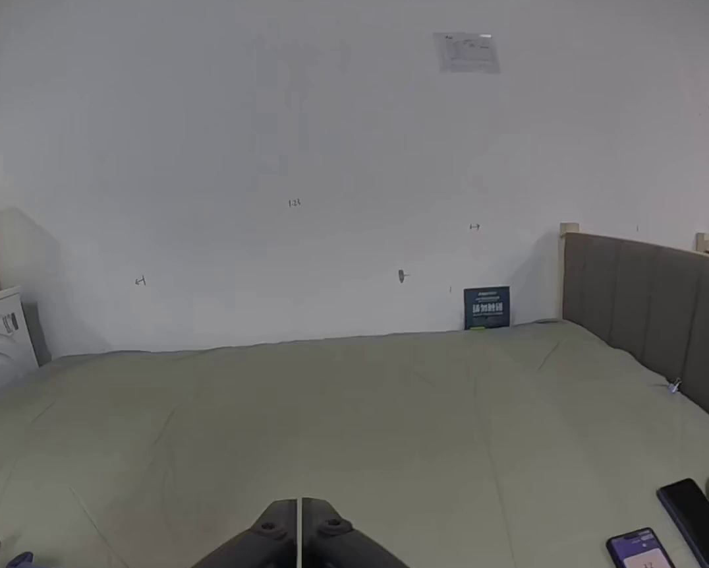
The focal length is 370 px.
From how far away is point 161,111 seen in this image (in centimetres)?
120.1

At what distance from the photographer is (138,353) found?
1.207 m

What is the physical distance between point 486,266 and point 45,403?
150.6cm

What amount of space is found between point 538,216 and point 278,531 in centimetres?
141.4

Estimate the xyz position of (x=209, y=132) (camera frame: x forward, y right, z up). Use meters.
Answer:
(1.221, -0.495, 0.560)

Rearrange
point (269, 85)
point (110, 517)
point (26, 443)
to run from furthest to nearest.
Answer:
point (269, 85) → point (26, 443) → point (110, 517)

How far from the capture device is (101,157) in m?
1.220

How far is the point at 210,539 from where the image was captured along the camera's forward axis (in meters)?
0.380

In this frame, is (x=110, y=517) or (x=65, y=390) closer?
(x=110, y=517)

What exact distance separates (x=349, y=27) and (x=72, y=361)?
1.628m

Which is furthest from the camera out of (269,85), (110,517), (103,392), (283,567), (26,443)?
(269,85)

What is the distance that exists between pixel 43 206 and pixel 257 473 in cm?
154.7

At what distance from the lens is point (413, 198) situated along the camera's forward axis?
4.152ft

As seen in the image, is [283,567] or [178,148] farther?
[178,148]

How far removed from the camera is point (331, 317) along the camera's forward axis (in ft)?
4.350

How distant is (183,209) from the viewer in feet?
4.139

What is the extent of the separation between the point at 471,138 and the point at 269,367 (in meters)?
1.012

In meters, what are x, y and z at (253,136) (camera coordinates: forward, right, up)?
(1.227, -0.335, 0.527)

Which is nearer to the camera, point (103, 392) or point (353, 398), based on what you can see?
point (353, 398)

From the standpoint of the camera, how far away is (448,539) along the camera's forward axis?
0.384m

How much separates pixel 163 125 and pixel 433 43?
40.21 inches

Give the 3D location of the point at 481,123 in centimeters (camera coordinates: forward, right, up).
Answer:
(122.4, 45.5, 57.3)

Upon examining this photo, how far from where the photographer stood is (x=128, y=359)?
3.745ft
